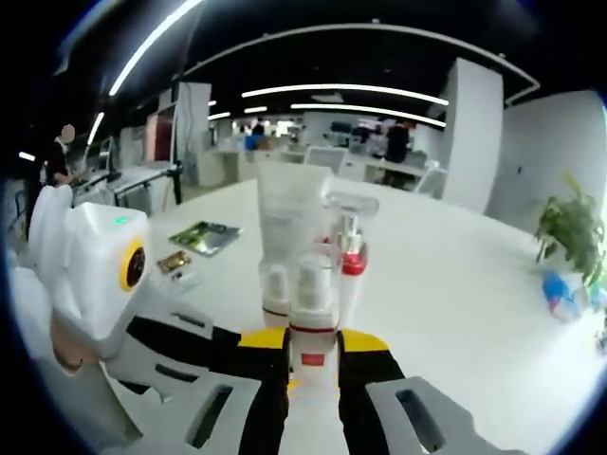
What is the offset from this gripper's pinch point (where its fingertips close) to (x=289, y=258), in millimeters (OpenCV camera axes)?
(-32, -38, 30)

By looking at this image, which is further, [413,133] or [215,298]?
[413,133]

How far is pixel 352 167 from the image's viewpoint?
2.320 meters

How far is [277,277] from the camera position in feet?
0.454

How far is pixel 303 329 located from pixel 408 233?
47.6 cm

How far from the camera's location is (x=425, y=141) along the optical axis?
11.736 feet

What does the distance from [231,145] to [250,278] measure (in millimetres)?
3308

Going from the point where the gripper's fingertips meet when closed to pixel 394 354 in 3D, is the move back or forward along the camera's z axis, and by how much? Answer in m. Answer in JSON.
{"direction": "forward", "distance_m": 0.069}

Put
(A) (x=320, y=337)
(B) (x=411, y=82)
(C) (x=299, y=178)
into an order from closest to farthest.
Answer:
(A) (x=320, y=337) < (C) (x=299, y=178) < (B) (x=411, y=82)

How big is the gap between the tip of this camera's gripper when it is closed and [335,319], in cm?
2.5

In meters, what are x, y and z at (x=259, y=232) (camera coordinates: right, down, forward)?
(-0.129, -0.010, 0.445)

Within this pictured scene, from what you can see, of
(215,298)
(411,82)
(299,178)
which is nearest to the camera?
(299,178)

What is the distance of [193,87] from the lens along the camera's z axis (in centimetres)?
251.3

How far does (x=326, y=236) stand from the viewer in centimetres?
15.2

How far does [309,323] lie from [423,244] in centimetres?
44.5

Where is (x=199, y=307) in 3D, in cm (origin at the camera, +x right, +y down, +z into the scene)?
(-16.3, 9.9, 23.4)

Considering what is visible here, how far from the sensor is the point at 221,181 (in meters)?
3.235

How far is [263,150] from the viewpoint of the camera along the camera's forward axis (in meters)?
2.591

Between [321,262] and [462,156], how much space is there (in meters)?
2.927

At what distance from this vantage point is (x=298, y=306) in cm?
10.3

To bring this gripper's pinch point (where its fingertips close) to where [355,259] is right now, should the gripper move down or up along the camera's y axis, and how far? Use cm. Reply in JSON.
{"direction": "up", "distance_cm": 4.0}

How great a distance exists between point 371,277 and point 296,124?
4.492 m

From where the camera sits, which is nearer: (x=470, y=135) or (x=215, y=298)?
(x=215, y=298)

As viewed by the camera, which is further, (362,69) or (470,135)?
(362,69)

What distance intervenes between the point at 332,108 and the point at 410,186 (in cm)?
234.5

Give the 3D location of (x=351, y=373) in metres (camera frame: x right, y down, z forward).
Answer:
(0.014, 0.053, 0.064)

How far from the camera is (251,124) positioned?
12.951 ft
